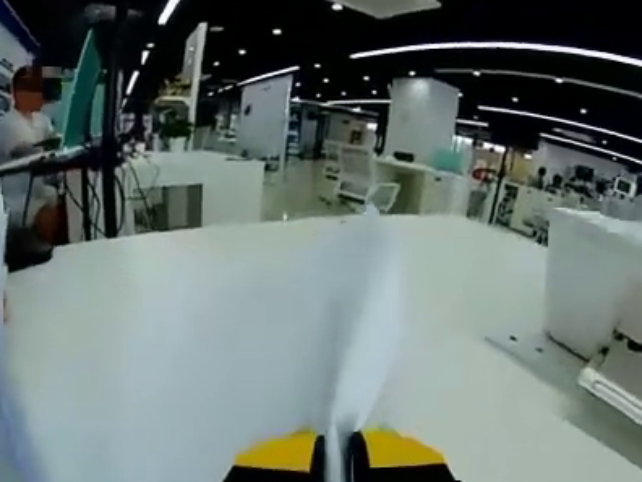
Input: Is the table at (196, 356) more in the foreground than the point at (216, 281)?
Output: yes
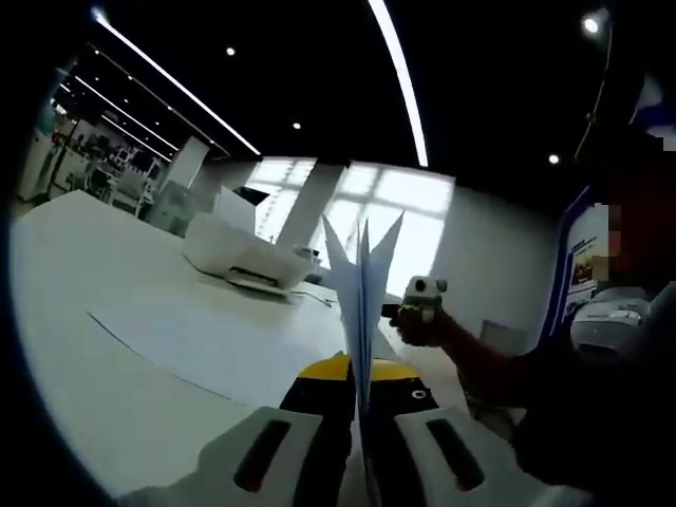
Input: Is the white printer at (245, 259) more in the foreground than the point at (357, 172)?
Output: yes
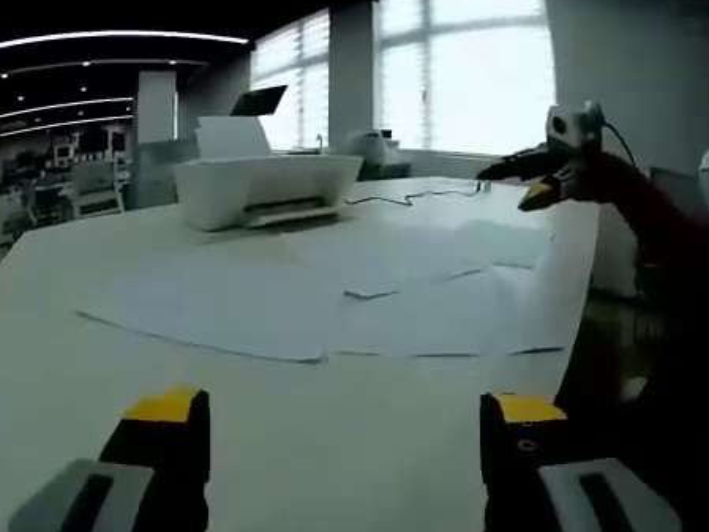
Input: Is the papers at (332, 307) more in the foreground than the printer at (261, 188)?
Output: yes
